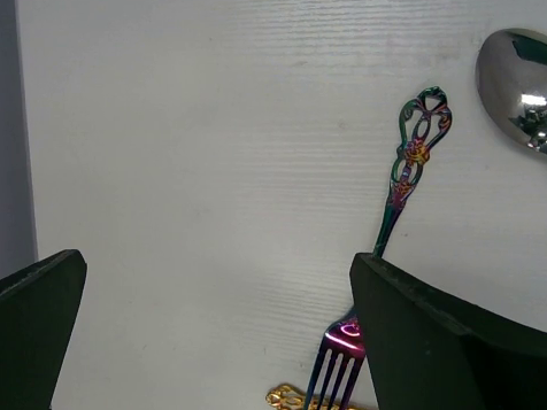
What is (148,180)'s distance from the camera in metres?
0.29

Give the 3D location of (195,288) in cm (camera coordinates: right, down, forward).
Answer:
(-5.1, 5.5, 29.3)

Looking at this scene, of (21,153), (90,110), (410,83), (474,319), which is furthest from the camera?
(21,153)

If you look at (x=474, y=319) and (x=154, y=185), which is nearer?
(x=474, y=319)

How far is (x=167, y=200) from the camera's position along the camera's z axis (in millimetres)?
289

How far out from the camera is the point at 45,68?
0.30 metres

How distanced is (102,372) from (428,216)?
0.25 meters

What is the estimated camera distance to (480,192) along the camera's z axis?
0.791 feet

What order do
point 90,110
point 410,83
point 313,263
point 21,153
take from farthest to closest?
point 21,153 → point 90,110 → point 313,263 → point 410,83

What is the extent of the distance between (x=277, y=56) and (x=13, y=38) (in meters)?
0.20

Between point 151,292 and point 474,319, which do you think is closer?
point 474,319

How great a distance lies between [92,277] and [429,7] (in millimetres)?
270

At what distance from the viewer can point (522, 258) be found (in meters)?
0.24

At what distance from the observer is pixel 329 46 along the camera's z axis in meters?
0.25

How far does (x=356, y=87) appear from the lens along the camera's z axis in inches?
9.78

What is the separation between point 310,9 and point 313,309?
172mm

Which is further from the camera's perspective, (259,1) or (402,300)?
(259,1)

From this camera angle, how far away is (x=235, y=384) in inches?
11.68

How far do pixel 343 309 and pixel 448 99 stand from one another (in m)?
0.13

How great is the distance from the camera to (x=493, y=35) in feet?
0.74

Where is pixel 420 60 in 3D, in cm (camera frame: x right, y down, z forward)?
(7.5, -7.4, 23.8)

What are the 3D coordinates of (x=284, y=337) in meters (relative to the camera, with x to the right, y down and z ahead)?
(0.006, 0.083, 0.282)

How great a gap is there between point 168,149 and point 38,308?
18.3 cm
